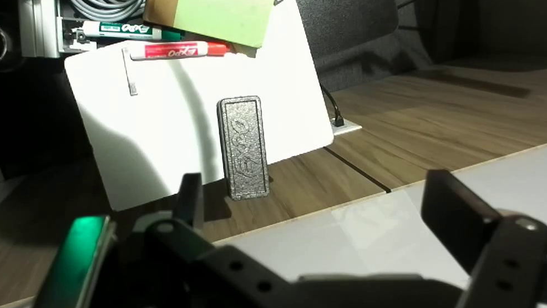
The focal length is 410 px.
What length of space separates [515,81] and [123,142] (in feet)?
3.808

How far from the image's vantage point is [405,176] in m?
0.803

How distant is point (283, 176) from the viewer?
93.1cm

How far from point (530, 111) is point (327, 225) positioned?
0.618m

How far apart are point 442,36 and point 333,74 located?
1.417 feet

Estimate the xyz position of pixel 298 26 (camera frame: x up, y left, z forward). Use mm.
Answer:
(164, -32, 524)

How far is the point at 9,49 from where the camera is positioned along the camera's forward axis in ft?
1.408

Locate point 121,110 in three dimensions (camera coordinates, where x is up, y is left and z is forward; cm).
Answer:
(5.4, 18.8, 49.1)

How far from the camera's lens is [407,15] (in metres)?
1.567

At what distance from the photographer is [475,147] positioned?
0.860m

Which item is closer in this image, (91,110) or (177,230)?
(177,230)

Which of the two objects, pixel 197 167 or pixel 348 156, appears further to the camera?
pixel 348 156

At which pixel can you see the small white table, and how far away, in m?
(153, 106), 0.499 m

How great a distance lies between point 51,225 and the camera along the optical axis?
942 mm

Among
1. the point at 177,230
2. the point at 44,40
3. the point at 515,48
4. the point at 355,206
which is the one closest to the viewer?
the point at 177,230

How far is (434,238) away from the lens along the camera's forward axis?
1.978 ft

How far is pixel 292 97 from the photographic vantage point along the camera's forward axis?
531 millimetres

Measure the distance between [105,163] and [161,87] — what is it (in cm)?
11.8
